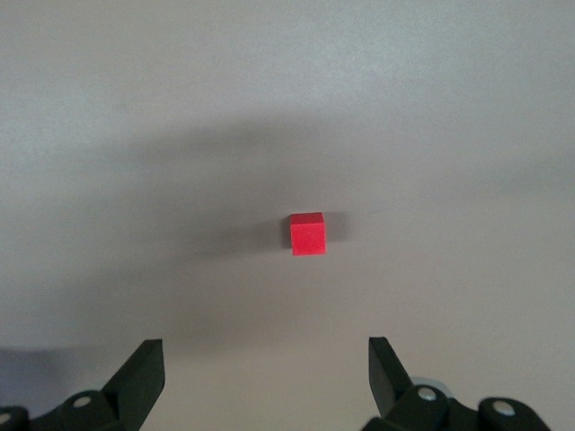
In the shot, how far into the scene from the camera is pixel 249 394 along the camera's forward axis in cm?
47.3

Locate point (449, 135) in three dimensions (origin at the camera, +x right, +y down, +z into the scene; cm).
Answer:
(16.6, -8.5, 35.8)

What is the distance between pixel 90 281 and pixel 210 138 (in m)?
0.232

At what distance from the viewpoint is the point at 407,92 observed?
345mm

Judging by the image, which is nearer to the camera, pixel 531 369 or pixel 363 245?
pixel 363 245

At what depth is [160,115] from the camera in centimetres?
35.5

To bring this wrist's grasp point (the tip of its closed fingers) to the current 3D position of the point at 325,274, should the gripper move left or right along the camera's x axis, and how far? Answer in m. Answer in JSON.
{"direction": "right", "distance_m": 0.054}

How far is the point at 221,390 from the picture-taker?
47.1 centimetres

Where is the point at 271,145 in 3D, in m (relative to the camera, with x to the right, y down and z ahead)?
(-0.019, -0.075, 0.364)

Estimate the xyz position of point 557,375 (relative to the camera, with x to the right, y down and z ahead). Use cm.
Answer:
(35.5, 21.1, 45.7)

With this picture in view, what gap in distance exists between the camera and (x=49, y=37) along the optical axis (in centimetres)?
33.1

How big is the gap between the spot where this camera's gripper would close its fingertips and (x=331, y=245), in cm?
24.5

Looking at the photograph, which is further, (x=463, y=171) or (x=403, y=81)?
(x=463, y=171)

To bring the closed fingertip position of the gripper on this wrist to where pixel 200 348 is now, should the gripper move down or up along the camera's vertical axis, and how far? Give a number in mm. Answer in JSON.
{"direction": "down", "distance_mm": 111}

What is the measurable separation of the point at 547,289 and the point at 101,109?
1.789 feet

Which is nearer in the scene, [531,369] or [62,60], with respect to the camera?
[62,60]

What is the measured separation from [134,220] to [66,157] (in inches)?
3.77

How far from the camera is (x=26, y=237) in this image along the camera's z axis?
399 millimetres

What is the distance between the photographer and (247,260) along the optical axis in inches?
16.05

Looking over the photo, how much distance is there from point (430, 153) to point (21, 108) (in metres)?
0.426

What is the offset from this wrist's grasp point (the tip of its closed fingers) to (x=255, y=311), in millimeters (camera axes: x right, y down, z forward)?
(-31, 57, 266)

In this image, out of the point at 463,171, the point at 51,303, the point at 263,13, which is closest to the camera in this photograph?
the point at 263,13

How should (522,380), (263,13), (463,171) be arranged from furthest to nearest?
1. (522,380)
2. (463,171)
3. (263,13)

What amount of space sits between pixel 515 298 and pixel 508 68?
0.872ft

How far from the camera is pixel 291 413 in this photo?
19.02 inches

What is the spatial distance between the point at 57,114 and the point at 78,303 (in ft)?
0.742

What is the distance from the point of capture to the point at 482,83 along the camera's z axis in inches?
13.43
